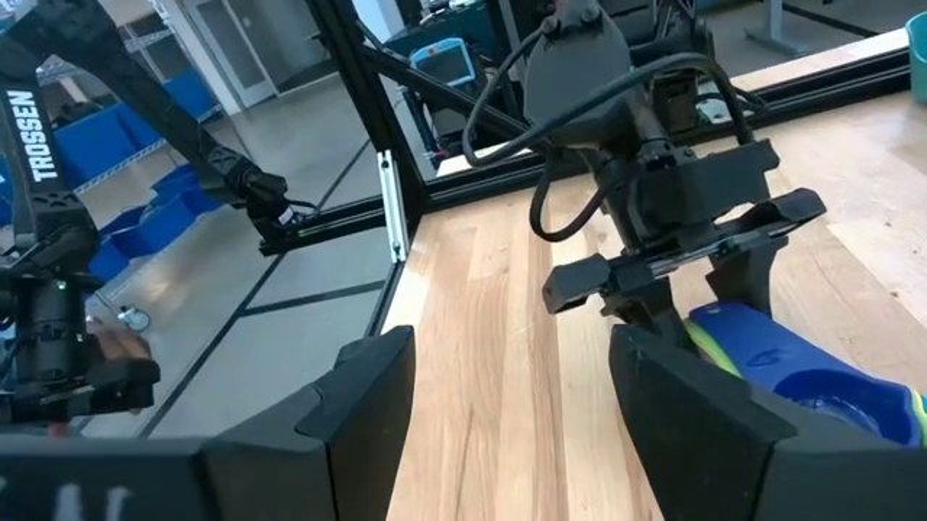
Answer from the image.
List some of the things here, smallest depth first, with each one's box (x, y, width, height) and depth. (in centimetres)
- blue handheld device: [410, 38, 67, 49], 240.8 cm
- blue storage bin: [55, 107, 81, 81], 253.9 cm
- blue storage bin: [104, 195, 92, 64], 280.6 cm
- blue storage bin: [152, 164, 70, 52], 326.1 cm

